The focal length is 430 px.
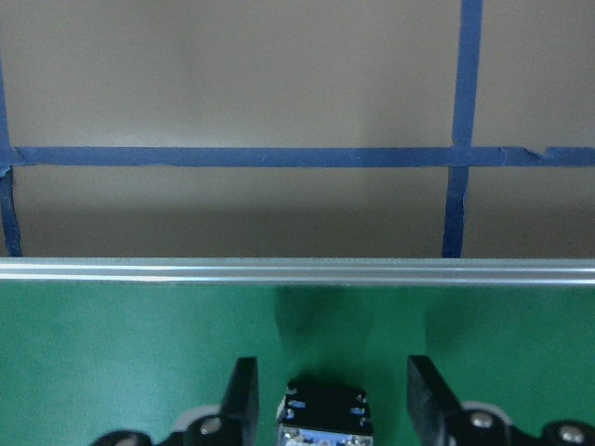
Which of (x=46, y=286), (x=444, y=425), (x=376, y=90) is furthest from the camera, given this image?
(x=376, y=90)

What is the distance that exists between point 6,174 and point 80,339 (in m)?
0.119

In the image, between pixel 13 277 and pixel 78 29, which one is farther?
pixel 78 29

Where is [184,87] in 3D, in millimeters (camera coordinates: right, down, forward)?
(-59, -70, 221)

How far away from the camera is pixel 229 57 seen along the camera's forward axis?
0.710ft

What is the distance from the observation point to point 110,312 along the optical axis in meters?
0.176

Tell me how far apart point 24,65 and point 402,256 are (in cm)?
22.3

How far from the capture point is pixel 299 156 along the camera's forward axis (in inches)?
8.86

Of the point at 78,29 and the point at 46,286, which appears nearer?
the point at 46,286

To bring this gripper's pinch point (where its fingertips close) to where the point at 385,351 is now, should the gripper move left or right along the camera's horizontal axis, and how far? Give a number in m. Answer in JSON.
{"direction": "right", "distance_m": 0.022}

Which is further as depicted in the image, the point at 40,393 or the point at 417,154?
the point at 417,154

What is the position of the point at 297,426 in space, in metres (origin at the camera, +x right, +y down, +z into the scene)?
(-0.001, 0.072, 0.153)

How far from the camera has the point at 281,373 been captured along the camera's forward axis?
17.6 centimetres

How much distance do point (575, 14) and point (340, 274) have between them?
167 millimetres

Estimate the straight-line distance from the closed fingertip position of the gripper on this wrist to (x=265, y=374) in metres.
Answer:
0.031

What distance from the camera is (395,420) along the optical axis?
17.6 cm

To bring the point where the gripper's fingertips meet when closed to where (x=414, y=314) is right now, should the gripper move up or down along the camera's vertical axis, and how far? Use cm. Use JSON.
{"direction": "up", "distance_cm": 2.3}

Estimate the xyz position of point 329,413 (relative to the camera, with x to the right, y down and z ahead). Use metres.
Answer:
(0.011, 0.070, 0.160)

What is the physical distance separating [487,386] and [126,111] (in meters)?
0.213

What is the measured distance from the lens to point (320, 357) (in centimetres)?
17.4

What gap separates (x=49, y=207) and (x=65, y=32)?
3.70 inches

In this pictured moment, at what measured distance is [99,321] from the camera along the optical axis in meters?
0.177

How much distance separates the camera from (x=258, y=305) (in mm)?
171

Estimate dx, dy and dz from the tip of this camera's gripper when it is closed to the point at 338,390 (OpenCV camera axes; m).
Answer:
(0.004, 0.009, 0.013)

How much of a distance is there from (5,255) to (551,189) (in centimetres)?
30.4

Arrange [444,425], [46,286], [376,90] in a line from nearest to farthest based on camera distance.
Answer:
[444,425], [46,286], [376,90]

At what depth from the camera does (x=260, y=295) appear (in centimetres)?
17.0
